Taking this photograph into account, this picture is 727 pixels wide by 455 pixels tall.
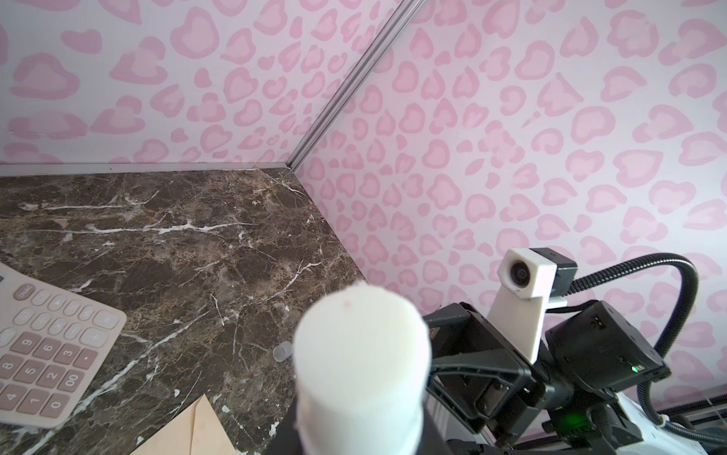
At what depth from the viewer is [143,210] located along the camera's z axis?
434 millimetres

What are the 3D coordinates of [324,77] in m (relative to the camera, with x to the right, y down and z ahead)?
(-0.100, -0.352, 0.658)

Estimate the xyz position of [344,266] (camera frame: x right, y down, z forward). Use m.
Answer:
(-0.054, 0.104, 0.740)

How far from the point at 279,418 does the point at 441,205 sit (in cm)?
69.2

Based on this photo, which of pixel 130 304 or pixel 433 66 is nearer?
pixel 130 304

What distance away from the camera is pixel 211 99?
49.5 cm

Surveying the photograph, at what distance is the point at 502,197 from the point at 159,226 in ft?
2.378

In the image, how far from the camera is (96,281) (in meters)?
0.340

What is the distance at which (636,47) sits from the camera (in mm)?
513

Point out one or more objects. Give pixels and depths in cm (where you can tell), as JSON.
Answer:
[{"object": "small clear cap", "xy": [282, 354]}, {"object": "envelope", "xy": [184, 436], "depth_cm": 31.9}, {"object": "white glue stick", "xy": [360, 360]}]

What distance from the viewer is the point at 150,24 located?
347 mm

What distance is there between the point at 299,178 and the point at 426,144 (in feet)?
1.414

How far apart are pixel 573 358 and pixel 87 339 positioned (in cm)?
51.2

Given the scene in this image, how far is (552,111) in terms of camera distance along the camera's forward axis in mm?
581

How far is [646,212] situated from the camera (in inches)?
21.73

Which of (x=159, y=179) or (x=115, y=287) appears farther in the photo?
(x=159, y=179)

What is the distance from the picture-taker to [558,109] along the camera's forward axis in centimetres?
57.6

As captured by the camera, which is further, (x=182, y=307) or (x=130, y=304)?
(x=182, y=307)
